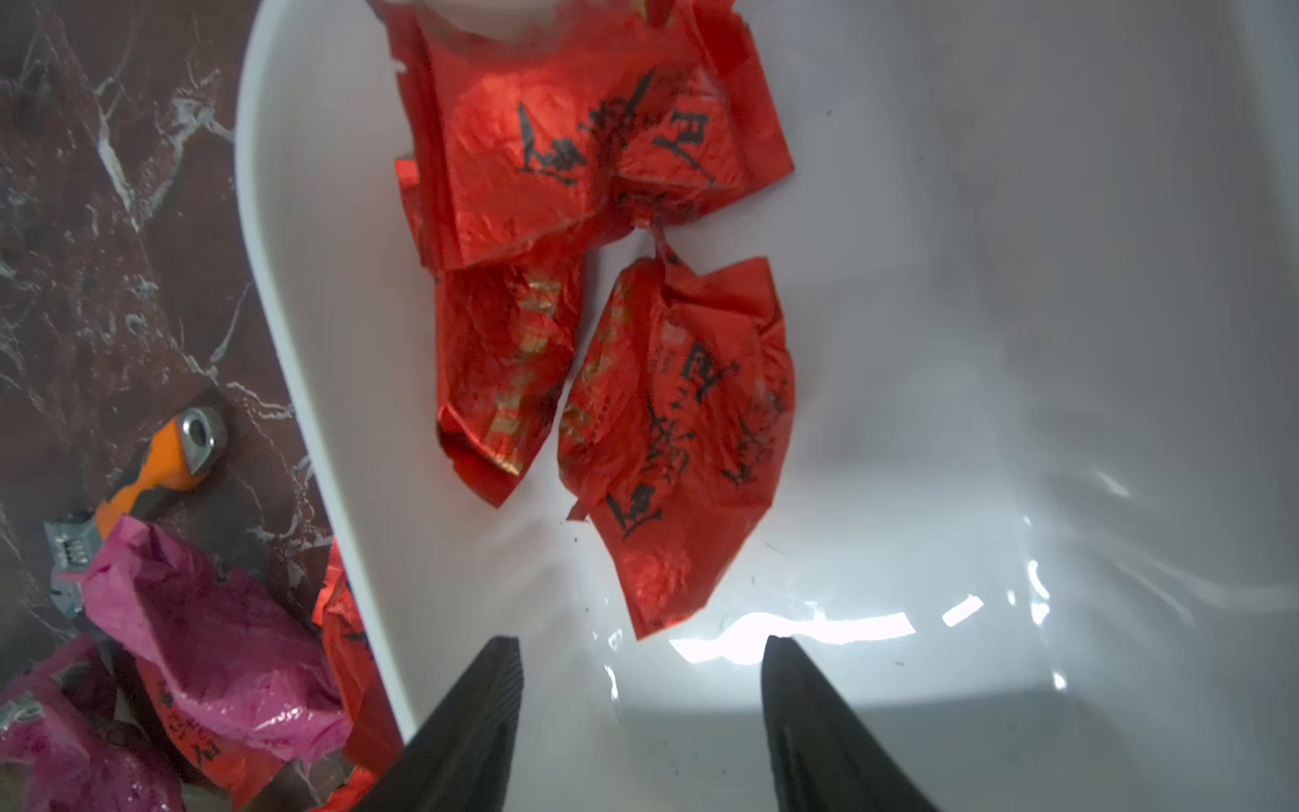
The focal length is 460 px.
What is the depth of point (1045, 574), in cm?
11.7
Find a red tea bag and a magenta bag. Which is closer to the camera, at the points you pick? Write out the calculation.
Red tea bag: at (678, 413), depth ~ 10.6 cm
Magenta bag: at (245, 669), depth ~ 18.3 cm
Comparison: 10.6 < 18.3
Closer to the camera: red tea bag
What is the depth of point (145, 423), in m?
0.238
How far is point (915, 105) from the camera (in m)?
0.113
